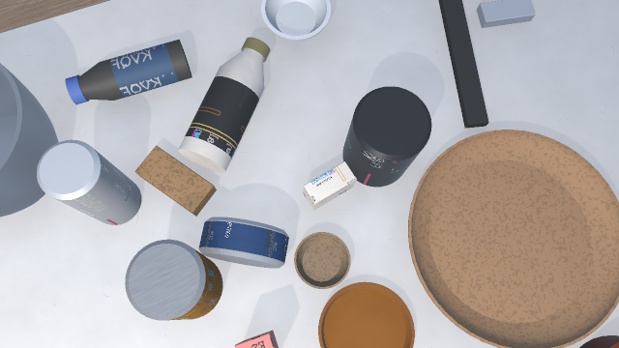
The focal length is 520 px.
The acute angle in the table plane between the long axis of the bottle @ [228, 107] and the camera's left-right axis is 68 deg.
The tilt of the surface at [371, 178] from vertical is 0 deg.
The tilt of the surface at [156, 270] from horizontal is 0 deg.
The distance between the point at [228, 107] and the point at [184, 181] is 9cm.
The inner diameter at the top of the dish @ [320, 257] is 5cm.
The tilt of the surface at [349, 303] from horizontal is 0 deg.
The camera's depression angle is 75 deg.
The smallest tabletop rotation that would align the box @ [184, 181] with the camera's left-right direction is 35 deg.
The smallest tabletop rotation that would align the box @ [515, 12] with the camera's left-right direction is 10 deg.
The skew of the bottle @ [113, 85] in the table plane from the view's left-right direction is 19 deg.
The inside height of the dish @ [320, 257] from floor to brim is 2cm.
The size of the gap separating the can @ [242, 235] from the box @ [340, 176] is 4cm.
